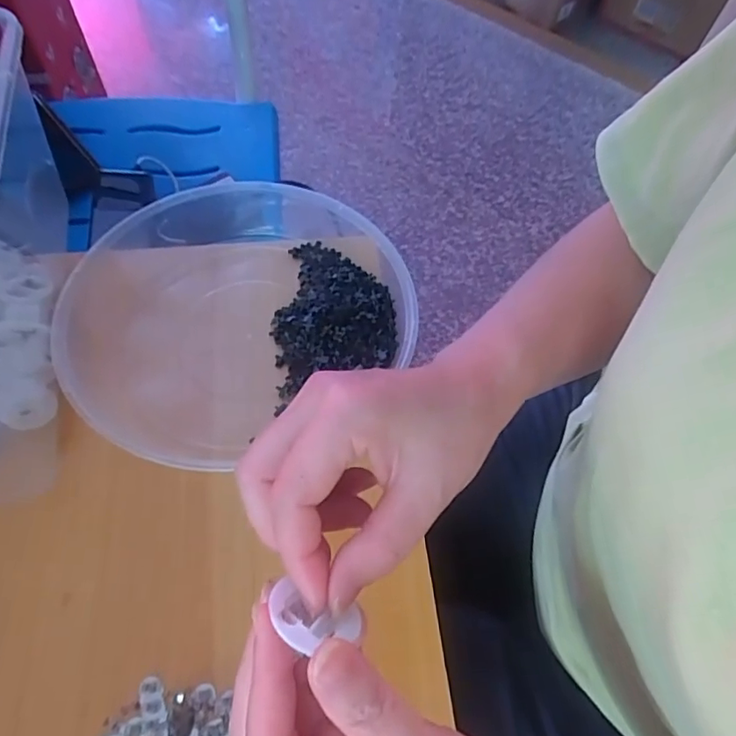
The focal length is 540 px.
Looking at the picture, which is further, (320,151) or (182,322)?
(320,151)

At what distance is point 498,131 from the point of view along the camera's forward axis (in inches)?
67.24

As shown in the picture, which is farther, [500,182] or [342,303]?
[500,182]

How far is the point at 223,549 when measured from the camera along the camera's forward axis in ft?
1.03

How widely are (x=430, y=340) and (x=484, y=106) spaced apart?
118.6cm

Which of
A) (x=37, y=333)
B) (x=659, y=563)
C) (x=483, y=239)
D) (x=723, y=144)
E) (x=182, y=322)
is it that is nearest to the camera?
(x=659, y=563)

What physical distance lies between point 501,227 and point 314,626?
126.0 centimetres

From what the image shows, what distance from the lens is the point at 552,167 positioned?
1.60 metres

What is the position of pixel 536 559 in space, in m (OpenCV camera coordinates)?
(0.122, 0.139, 0.391)

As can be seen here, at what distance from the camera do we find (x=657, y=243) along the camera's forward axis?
11.25 inches

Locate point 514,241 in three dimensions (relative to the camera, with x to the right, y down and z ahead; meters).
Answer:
(0.350, -0.304, 1.290)

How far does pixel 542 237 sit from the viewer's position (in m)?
1.31

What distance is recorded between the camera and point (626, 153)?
11.72 inches

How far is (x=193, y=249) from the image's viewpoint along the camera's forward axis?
0.45 metres

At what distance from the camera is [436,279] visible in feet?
3.79

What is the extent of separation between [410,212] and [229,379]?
1008 mm

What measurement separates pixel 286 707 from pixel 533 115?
6.695 ft

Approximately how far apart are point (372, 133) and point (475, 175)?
0.37 metres

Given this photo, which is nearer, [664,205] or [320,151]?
[664,205]

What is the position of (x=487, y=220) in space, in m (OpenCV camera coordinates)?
(0.293, -0.365, 1.328)

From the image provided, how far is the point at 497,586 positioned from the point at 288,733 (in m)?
0.27

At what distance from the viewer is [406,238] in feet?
4.06

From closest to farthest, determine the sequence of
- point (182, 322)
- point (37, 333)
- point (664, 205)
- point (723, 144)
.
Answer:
point (723, 144) < point (664, 205) < point (37, 333) < point (182, 322)
